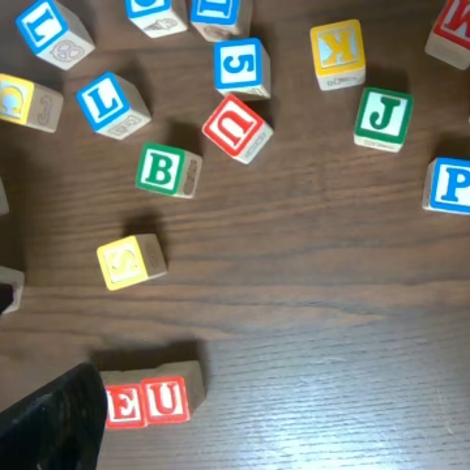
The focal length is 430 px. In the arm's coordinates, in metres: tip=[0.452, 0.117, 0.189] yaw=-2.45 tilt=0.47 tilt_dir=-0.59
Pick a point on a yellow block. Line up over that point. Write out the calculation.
Yellow block: at (337, 37)
Where the gripper would land: (340, 292)
Gap right in the picture ≈ 0.000 m
Gap up in the picture ≈ 0.156 m
Picture right, in the arm's axes = (cos(yaw), sin(yaw)) = (cos(-2.45), sin(-2.45)) = (-0.770, -0.638)
Picture up, in the arm's axes = (-sin(yaw), cos(yaw)) = (0.638, -0.770)
Move = gap right * picture right + gap up * picture up = 0.000 * (-0.770, -0.638) + 0.156 * (0.638, -0.770) = (0.100, -0.120) m
New position = tip + move = (0.452, 0.117) + (0.100, -0.120) = (0.552, -0.003) m
Distance to move = sqrt(0.100^2 + (-0.120)^2) = 0.156 m
Already lined up (within 0.02 m)? 0.156 >= 0.02, so no
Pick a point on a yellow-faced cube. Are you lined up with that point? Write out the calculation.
Yellow-faced cube: at (132, 260)
Where the gripper would land: (340, 292)
Gap right in the picture ≈ -0.135 m
Gap up in the picture ≈ 0.021 m
Picture right, in the arm's axes = (cos(yaw), sin(yaw)) = (cos(-2.45), sin(-2.45)) = (-0.770, -0.638)
Picture up, in the arm's axes = (-sin(yaw), cos(yaw)) = (0.638, -0.770)
Move = gap right * picture right + gap up * picture up = -0.135 * (-0.770, -0.638) + 0.021 * (0.638, -0.770) = (0.117, 0.070) m
New position = tip + move = (0.452, 0.117) + (0.117, 0.070) = (0.569, 0.187) m
Distance to move = sqrt(0.117^2 + 0.070^2) = 0.136 m
Lined up (within 0.02 m)? 0.136 >= 0.02, so no
